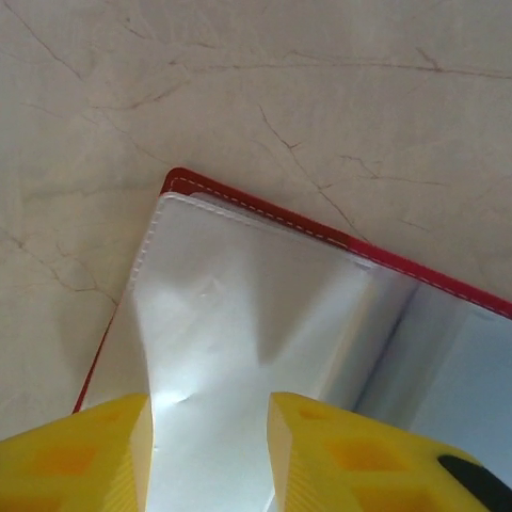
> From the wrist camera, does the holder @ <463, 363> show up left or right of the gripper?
Right.
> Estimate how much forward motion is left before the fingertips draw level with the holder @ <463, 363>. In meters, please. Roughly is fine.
0.01 meters.
